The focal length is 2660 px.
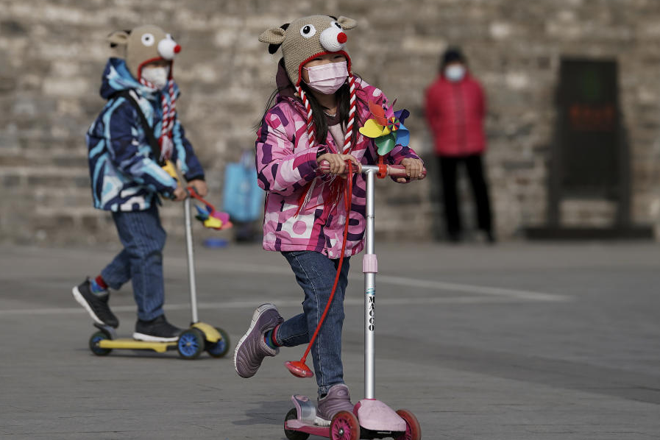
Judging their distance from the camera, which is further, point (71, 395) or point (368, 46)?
point (368, 46)

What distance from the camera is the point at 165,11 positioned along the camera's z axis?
33.6 metres

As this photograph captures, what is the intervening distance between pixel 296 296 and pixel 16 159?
10.5m

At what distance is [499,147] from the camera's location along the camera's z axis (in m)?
37.4

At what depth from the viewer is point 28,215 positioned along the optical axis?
105 feet

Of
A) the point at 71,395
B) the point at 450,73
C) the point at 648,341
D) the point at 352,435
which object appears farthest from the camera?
the point at 450,73

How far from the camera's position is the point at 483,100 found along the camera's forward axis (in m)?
35.6

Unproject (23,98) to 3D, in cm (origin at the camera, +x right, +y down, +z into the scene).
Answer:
(-367, -146, 3181)

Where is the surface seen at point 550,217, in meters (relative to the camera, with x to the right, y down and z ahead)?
(3.14, -0.04, 37.83)

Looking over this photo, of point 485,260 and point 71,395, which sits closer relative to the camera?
point 71,395

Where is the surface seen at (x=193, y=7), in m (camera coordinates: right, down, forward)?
(-1.73, -2.70, 33.89)

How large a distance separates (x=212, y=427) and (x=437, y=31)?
2620 cm

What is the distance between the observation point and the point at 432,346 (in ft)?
54.3

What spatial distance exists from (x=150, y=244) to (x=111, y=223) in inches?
681

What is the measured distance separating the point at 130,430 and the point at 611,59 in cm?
2865

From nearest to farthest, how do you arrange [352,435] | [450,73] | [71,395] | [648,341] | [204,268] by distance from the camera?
[352,435], [71,395], [648,341], [204,268], [450,73]

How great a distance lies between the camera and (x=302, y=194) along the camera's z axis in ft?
34.7

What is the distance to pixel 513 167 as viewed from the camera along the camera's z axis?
123 feet

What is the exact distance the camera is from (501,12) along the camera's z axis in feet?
123

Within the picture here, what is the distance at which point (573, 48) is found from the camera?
38.4m

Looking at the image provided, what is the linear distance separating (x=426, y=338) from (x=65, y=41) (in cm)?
1580

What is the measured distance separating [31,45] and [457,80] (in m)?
6.24

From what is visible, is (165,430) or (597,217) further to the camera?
(597,217)
